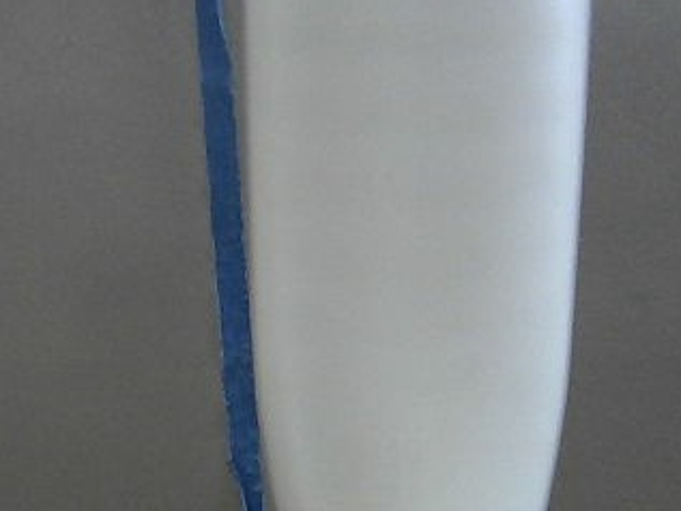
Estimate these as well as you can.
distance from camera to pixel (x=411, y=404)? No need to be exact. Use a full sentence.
Pixel (x=411, y=404) sits 11 centimetres from the camera.

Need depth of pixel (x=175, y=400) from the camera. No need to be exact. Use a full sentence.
From the lens, pixel (x=175, y=400) is about 30 centimetres away.

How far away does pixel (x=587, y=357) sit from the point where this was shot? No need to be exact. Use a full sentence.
Measured from the camera, pixel (x=587, y=357) is 28 centimetres away.

